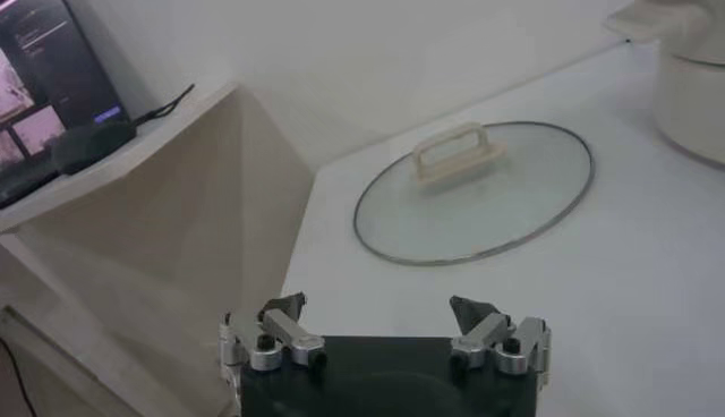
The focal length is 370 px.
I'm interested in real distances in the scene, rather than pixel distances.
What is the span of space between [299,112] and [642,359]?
1.907 feet

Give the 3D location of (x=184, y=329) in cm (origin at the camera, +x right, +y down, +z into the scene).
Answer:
(-46.8, 30.8, 96.3)

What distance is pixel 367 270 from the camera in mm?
387

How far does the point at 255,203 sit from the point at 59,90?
0.36 m

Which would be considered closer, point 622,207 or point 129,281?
point 622,207

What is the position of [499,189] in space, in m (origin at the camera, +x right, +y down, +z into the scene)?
(0.147, -0.023, 0.406)

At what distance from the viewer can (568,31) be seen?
1.892ft

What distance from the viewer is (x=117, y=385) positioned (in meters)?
0.87

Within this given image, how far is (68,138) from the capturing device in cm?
40.7

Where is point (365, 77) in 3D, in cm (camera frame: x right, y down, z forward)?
(0.2, -22.2, 62.2)

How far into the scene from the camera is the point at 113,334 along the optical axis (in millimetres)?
981

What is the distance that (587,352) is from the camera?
0.23 metres

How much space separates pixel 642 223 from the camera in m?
0.29

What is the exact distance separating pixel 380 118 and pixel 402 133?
0.05m

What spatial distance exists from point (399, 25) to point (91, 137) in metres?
0.45

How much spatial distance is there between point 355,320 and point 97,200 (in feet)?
2.30

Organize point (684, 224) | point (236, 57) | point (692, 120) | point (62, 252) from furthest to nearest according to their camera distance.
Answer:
1. point (62, 252)
2. point (236, 57)
3. point (692, 120)
4. point (684, 224)

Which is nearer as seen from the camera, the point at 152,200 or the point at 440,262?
the point at 440,262

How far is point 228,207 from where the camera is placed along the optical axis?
2.517ft

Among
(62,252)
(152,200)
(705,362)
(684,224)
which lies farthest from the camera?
(62,252)

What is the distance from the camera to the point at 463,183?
0.44m

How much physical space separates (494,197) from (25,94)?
745 mm

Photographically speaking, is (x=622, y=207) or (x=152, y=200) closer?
(x=622, y=207)
